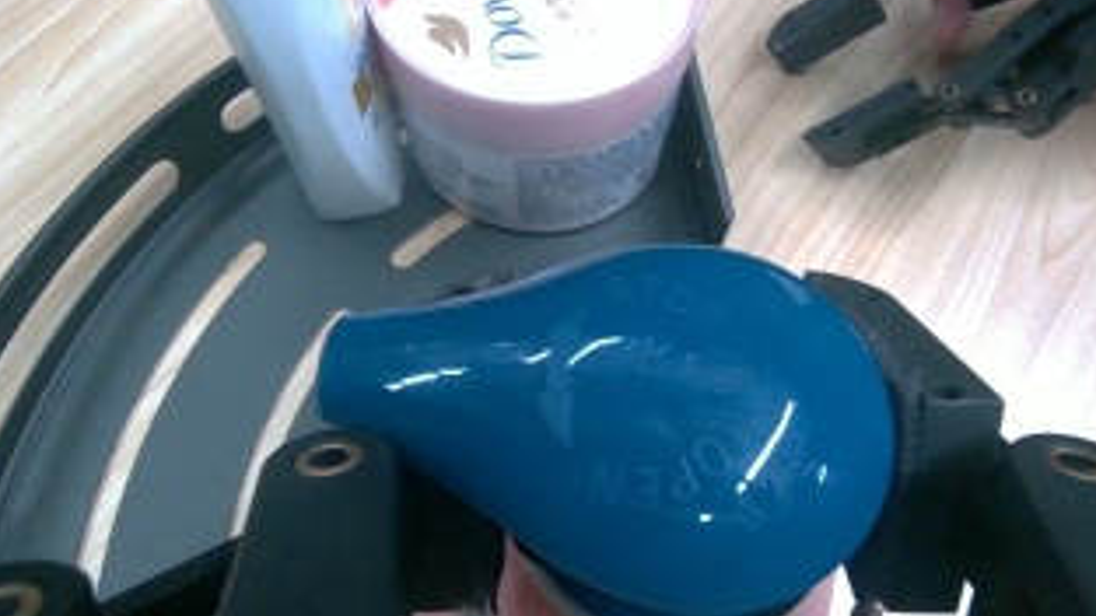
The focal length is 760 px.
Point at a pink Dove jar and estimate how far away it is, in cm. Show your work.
Location: (537, 47)
Endpoints: (383, 61), (688, 61)
Size in the image = 688 - 383 = 305 px
Physical size ≈ 8.2 cm
Distance = focal length · physical size / size in the image = 760 · 8.2 / 305 = 20.4 cm
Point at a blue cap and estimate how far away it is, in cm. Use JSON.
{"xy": [646, 428], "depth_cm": 7.3}
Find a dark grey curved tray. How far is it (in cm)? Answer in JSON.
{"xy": [110, 414], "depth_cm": 22.7}
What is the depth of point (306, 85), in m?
0.183
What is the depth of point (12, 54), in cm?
27.9
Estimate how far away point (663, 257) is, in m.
0.084
